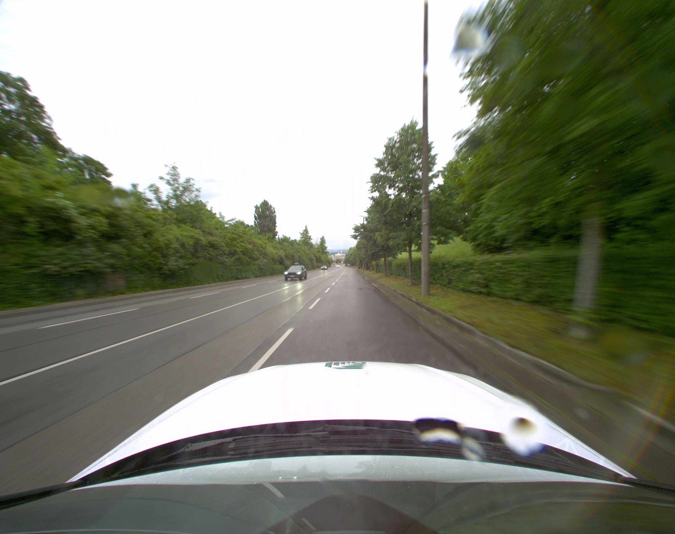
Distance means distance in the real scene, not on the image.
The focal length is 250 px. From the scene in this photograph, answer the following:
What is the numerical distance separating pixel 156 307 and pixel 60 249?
4847mm

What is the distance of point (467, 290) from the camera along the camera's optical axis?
8.49 m

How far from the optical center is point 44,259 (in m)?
10.1

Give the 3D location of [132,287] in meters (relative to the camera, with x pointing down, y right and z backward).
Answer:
(1.19, -11.35, -13.69)

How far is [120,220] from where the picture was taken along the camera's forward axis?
1329 cm

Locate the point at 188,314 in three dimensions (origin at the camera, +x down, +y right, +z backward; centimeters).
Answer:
(162, -520, -855)

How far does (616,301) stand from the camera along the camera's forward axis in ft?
12.2

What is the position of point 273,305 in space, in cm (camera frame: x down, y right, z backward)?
(161, -286, -1044)

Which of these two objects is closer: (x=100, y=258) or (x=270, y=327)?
(x=270, y=327)

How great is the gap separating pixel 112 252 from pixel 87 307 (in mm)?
4110

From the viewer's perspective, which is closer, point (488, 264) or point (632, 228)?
point (488, 264)

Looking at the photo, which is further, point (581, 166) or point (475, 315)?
point (475, 315)

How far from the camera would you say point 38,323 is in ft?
23.5

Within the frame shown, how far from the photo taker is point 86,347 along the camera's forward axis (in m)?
5.00

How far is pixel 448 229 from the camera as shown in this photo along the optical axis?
38.1ft

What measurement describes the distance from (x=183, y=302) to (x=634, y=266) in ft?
45.2

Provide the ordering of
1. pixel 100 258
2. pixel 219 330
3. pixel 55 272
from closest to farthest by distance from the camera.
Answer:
pixel 219 330
pixel 55 272
pixel 100 258

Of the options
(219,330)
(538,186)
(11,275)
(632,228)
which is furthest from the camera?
(11,275)

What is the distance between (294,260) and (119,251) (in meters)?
40.6

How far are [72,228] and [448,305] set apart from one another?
15.4 metres

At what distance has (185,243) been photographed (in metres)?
18.2

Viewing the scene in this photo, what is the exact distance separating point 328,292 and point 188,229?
41.8 feet

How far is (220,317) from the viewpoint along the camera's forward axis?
7935 mm
